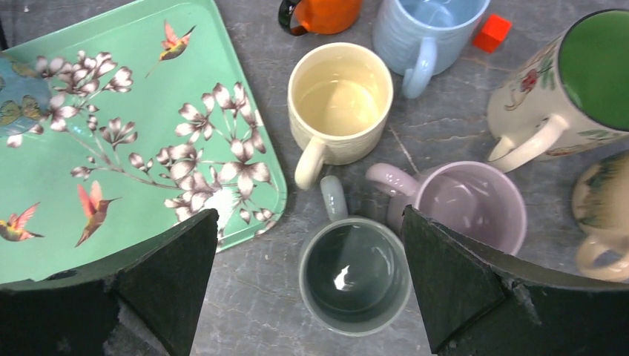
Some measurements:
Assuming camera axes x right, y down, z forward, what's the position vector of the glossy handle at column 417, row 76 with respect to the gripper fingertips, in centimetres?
[9.8, -11.2, 14.5]

